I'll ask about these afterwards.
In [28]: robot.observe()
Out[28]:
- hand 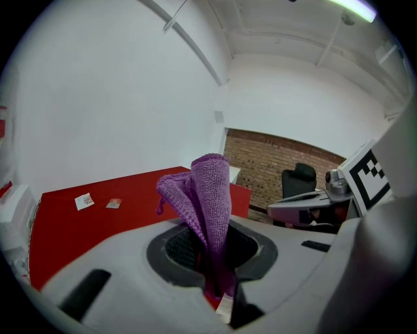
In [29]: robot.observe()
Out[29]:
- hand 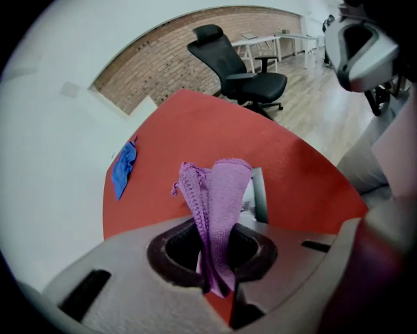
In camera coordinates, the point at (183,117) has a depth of 32 centimeters.
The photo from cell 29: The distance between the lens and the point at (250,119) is 20 centimeters.
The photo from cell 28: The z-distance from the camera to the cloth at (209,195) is 8 centimeters.
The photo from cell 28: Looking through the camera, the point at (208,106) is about 133 centimeters away.
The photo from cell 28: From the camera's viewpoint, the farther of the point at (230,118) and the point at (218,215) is the point at (230,118).
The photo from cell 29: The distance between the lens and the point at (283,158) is 14 centimeters.
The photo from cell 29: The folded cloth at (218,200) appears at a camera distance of 8 centimeters.
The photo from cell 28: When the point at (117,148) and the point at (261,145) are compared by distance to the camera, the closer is the point at (117,148).
